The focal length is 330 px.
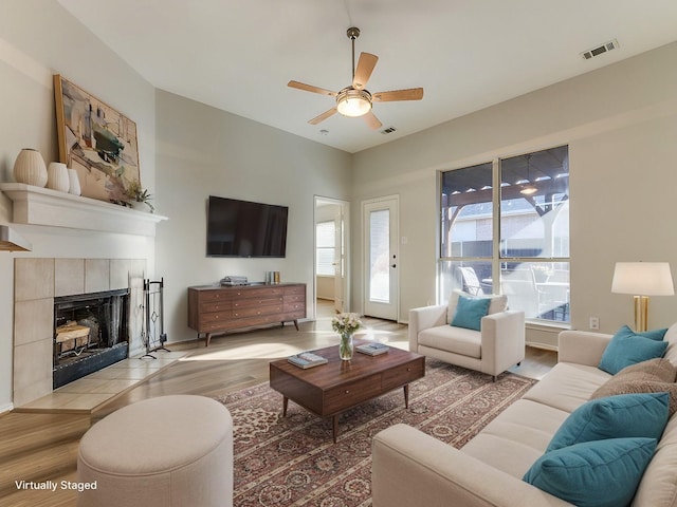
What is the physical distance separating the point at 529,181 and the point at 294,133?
12.0ft

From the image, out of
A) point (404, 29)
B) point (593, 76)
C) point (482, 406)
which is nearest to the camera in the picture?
point (482, 406)

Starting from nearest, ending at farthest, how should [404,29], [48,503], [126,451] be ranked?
[126,451]
[48,503]
[404,29]

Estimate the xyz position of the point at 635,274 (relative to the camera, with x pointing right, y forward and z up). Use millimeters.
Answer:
(2511, 2809, -175)

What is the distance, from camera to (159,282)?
3.83 meters

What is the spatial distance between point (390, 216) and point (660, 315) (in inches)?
145

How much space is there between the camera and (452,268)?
5145 millimetres

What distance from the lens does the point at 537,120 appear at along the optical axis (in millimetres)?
4176

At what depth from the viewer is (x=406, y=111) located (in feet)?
15.5

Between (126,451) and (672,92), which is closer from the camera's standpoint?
(126,451)

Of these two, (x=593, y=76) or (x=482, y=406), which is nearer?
(x=482, y=406)

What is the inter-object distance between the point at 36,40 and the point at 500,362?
4729 mm

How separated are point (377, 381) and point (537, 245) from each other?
3154mm

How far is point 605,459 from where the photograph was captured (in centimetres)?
82

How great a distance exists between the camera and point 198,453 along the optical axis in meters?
1.21

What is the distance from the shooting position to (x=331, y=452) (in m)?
1.99

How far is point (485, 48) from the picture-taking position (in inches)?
132

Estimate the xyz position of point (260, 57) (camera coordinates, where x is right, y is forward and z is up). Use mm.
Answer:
(-823, 3512, 2076)

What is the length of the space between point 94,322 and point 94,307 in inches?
5.9

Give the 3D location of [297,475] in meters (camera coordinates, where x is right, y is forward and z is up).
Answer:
(-0.22, 1.78, -1.20)

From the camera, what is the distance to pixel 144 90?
3949mm

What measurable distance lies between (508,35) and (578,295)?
2.92m

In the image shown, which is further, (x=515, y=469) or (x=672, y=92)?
(x=672, y=92)
